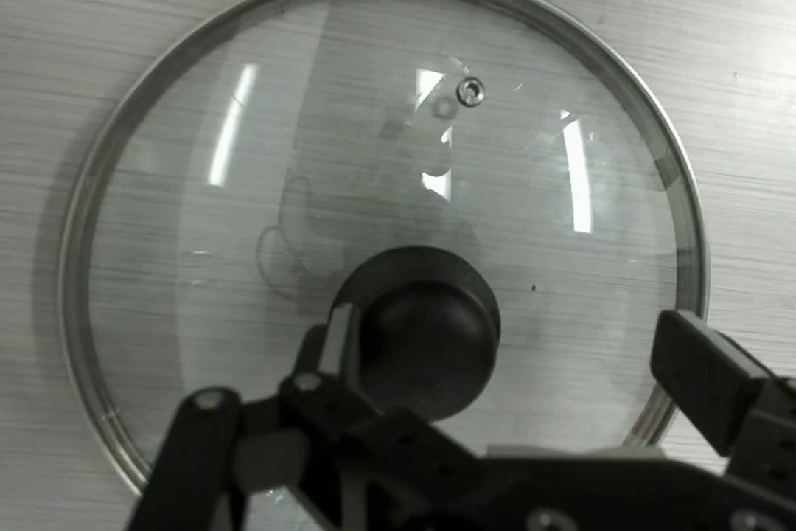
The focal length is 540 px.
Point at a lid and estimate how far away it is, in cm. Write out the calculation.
Position in the image: (347, 130)
Endpoints: (61, 255), (697, 201)
Size in pixels = √((697 − 61)² + (255 − 201)²) = 638 px
Physical size ≈ 24.5 cm
Depth = focal length × physical size ÷ size in pixels = 540 × 24.5 ÷ 638 = 20.7 cm
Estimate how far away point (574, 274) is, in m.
0.22
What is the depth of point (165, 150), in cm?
19.7
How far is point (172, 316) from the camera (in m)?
0.21
